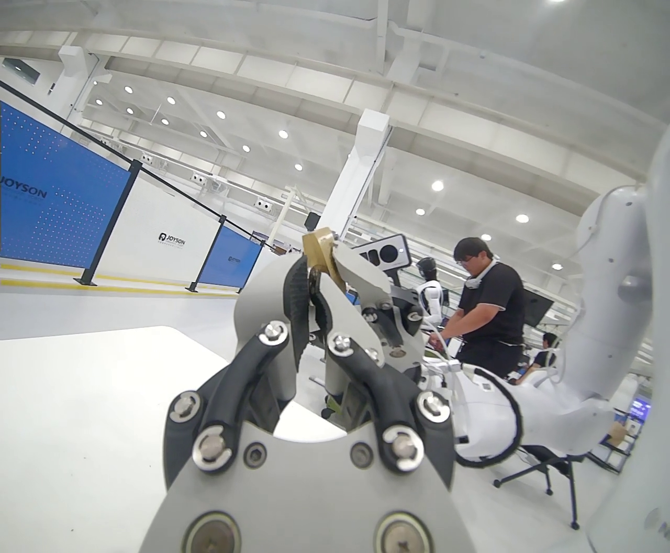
* **estimated 3D distance, point (170,310) to point (366,97):** 3.89 meters
* **which nearer point (366,97) vs point (204,338):** Point (204,338)
* **point (126,179) distance from viewpoint:** 2.07 meters
